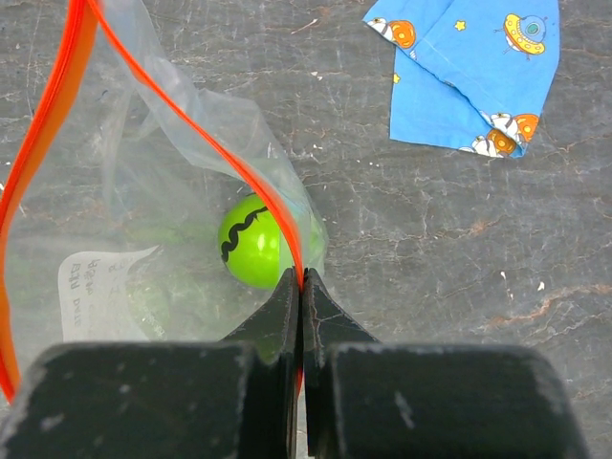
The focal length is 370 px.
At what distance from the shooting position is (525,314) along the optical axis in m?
0.394

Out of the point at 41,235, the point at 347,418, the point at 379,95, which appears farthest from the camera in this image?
the point at 379,95

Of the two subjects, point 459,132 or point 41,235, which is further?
point 459,132

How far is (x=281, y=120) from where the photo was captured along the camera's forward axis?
14.75 inches

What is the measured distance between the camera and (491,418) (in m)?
0.030

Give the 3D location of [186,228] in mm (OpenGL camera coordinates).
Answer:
(-111, 2, -347)

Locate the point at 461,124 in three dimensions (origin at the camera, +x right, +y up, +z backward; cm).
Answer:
(16.9, 11.5, -40.3)

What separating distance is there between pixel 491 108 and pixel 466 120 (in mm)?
31

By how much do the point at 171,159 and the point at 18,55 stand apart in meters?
0.166

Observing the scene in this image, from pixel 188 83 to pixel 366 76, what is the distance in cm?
18.3

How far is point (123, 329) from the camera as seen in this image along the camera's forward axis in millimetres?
328

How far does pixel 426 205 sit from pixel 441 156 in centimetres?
5.7

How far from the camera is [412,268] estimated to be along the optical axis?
0.379 metres

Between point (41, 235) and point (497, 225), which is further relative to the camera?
point (497, 225)

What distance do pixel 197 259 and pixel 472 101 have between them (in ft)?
1.093

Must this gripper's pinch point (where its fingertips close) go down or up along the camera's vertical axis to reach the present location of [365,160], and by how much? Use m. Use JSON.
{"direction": "up", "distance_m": 0.089}

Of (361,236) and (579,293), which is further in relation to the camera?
(579,293)

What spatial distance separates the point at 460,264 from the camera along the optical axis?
1.274ft

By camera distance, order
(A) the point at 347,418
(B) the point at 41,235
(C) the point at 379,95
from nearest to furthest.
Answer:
(A) the point at 347,418 → (B) the point at 41,235 → (C) the point at 379,95

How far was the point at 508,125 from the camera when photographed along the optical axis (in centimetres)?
40.1

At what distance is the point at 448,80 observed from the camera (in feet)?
1.325

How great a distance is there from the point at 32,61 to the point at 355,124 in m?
0.311

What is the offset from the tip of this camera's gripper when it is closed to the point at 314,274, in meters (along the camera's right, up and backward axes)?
(0.005, 0.001, 0.012)

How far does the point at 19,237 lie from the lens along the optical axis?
1.059 feet

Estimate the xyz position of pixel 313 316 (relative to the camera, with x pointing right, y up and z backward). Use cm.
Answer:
(0.2, -2.2, -9.5)

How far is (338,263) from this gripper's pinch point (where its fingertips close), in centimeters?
22.0

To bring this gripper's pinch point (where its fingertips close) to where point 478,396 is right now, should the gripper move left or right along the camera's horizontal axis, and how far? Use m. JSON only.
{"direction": "right", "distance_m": 0.017}
